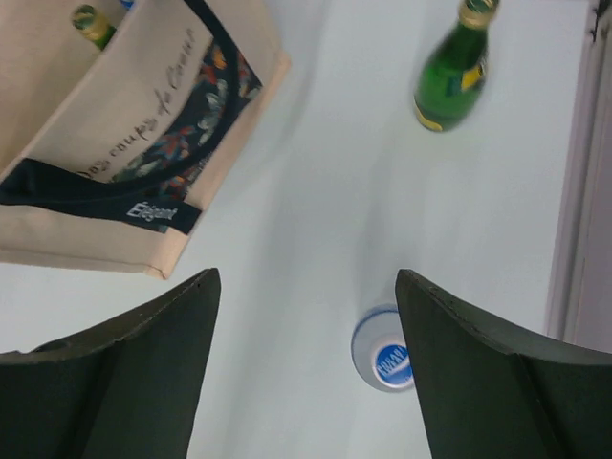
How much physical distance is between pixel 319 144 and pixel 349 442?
353 mm

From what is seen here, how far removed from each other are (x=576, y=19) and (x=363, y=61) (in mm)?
252

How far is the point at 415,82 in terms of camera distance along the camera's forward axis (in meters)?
0.463

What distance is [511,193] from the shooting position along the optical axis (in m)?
0.426

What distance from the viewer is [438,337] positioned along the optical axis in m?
0.102

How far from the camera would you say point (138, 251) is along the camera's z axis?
17.45 inches

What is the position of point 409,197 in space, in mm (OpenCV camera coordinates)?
(118, -41, 445)

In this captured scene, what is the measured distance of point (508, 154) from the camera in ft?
1.417

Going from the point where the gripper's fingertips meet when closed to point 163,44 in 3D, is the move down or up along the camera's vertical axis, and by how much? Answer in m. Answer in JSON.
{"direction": "up", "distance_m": 0.160}

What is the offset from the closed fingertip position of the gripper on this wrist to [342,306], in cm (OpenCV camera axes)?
(3.9, 7.1, 29.1)

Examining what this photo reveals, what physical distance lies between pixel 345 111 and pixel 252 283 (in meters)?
0.246

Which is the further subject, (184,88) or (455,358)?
(184,88)

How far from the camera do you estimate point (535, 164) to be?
425mm

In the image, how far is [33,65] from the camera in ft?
1.194

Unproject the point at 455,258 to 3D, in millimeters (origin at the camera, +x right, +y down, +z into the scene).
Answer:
(166, 31, 426)

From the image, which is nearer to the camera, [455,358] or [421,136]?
[455,358]

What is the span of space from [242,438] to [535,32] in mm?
600

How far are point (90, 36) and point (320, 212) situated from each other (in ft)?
0.965

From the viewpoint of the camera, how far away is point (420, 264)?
0.432m

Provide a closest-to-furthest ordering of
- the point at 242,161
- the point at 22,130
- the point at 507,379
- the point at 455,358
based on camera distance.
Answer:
the point at 507,379
the point at 455,358
the point at 22,130
the point at 242,161

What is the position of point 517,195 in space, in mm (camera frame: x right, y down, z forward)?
(237, -41, 424)

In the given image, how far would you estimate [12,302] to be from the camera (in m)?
0.520

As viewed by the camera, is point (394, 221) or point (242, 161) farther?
point (242, 161)

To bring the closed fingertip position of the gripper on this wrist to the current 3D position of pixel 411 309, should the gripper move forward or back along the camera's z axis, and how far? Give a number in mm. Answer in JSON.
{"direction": "back", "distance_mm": 20}

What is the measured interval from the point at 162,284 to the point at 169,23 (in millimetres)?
316

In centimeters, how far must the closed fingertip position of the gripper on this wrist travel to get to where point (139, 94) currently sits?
22.6

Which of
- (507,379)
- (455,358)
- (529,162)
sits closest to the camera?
(507,379)
